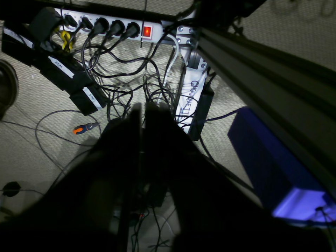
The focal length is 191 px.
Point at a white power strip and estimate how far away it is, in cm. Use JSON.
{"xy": [128, 21], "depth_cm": 53.1}
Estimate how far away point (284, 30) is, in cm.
66.9
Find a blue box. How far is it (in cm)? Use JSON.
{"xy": [276, 168], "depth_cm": 16.1}
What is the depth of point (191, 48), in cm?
57.2
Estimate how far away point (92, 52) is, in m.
0.651
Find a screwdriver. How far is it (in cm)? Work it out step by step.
Position in the image: (83, 128)
Endpoints: (72, 131), (99, 124)
Span in pixels = √((99 - 72)² + (131 - 124)²) = 28 px
Actual span ≈ 12.6 cm
Distance = focal length · actual span / span in pixels = 191 · 12.6 / 28 = 86.0 cm
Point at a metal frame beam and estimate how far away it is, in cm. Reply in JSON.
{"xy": [290, 101], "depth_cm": 18.3}
